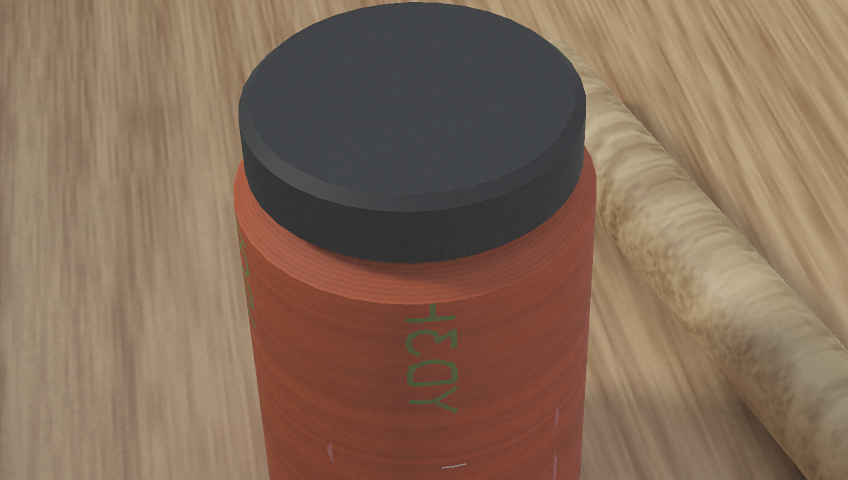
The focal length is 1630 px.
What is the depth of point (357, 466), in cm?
30.3
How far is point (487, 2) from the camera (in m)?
0.507
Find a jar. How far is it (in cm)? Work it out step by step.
Location: (417, 248)
Edges: (239, 241), (593, 241)
Size in the image = 593 - 239 = 354 px
Physical size ≈ 6.3 cm
Distance = focal length × physical size / size in the image = 1630 × 6.3 / 354 = 29.0 cm
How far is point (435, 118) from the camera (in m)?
0.278
